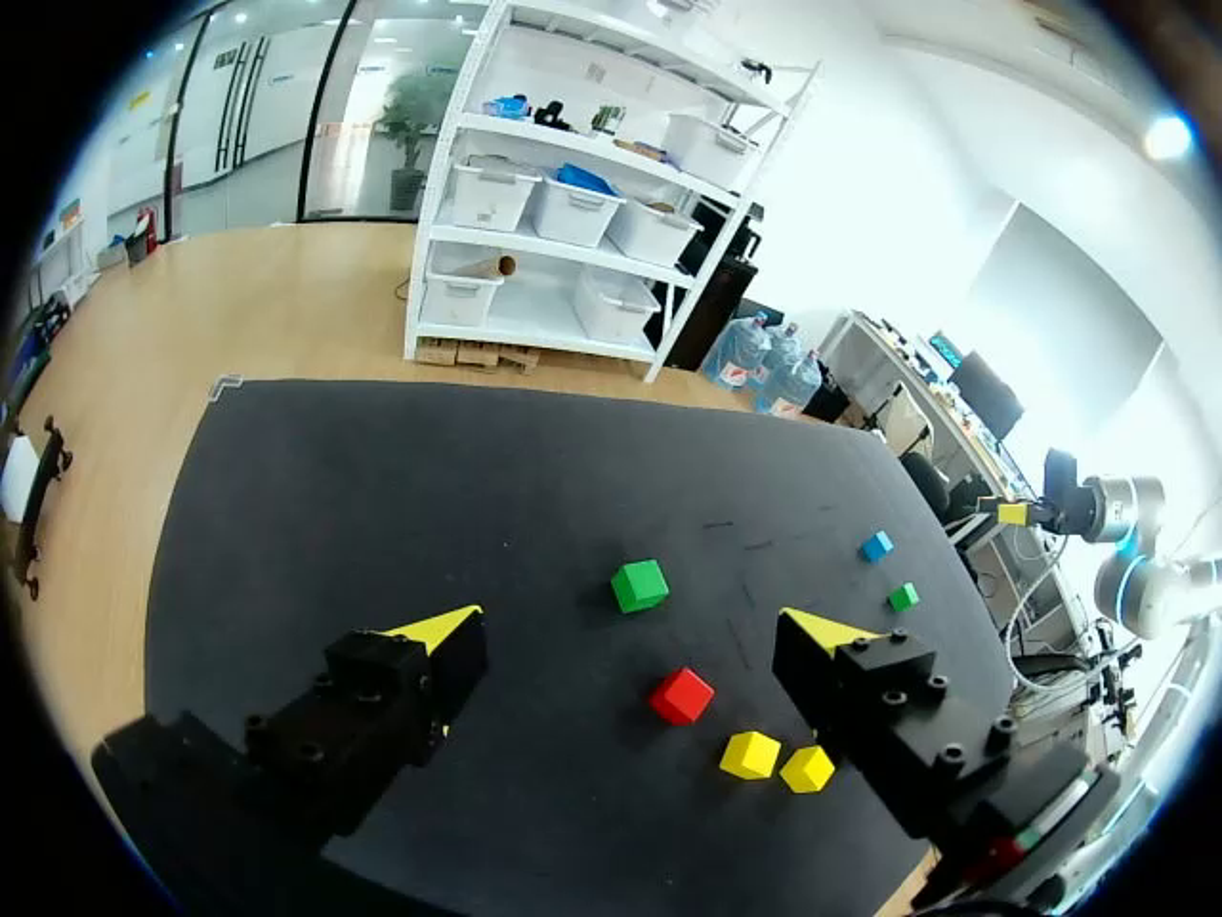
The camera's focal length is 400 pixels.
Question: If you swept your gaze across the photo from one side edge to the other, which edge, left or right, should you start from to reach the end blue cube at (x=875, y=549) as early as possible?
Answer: right

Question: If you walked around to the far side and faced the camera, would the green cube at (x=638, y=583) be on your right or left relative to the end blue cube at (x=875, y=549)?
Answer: right

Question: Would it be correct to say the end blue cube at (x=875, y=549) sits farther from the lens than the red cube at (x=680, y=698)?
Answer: yes

